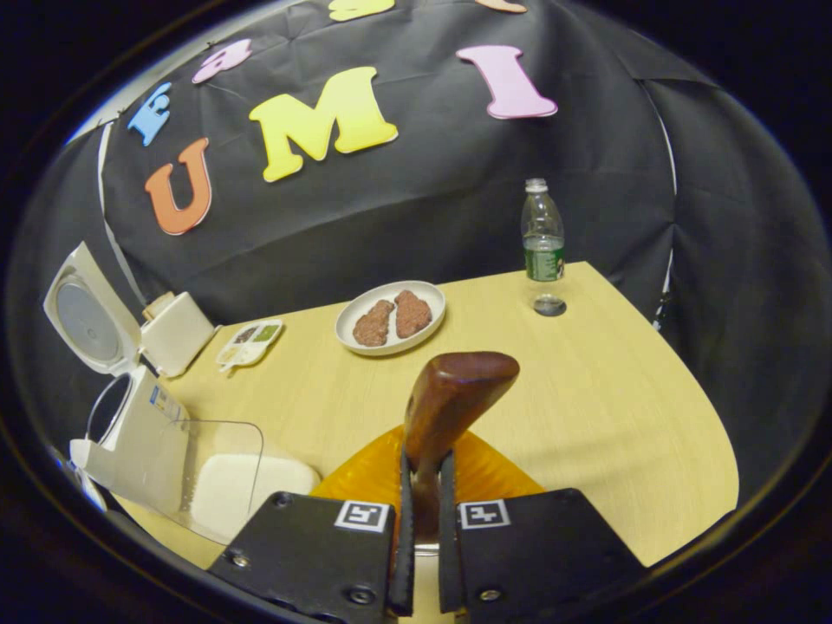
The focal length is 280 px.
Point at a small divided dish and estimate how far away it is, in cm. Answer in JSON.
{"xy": [243, 349], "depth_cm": 51.7}
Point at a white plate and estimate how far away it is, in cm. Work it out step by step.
Location: (429, 293)
Opposite edges: (335, 332), (444, 305)
Span in pixels = sqrt((444 - 335)^2 + (332 - 305)^2) = 112 px
Real span: about 20.2 cm
Distance = focal length * real span / span in pixels = 280 * 20.2 / 112 = 50.5 cm
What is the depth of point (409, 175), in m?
0.544
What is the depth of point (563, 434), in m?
0.228
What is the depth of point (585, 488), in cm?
16.8
